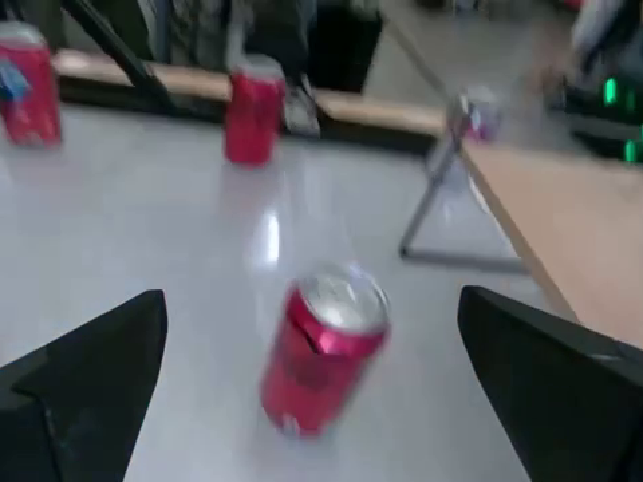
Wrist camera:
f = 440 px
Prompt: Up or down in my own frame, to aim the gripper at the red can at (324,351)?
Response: down

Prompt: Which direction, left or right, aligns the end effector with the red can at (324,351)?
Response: right

